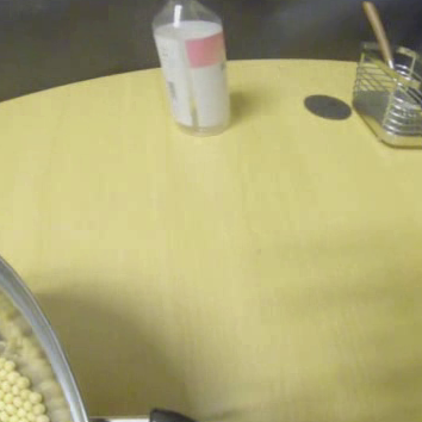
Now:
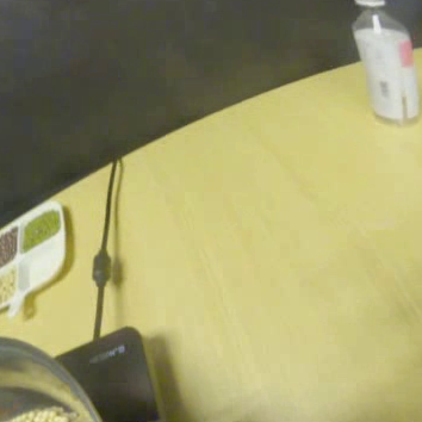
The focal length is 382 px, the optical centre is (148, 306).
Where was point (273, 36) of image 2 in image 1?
[131, 22]
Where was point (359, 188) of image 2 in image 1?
[82, 189]
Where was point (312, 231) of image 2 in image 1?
[13, 220]
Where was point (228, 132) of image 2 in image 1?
[46, 109]
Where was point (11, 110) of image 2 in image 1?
out of view
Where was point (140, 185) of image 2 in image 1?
out of view
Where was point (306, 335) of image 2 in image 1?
out of view
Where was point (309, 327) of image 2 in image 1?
out of view
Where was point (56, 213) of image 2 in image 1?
out of view
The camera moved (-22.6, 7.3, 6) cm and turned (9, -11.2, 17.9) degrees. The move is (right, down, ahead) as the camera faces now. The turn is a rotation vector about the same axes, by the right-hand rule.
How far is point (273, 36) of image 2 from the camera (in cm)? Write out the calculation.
In image 1: (131, 22)
Lens distortion: too large to triangulate
Depth ≈ 36.5 cm
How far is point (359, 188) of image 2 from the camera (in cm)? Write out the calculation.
In image 1: (82, 189)
Lens distortion: too large to triangulate
Depth ≈ 31.6 cm
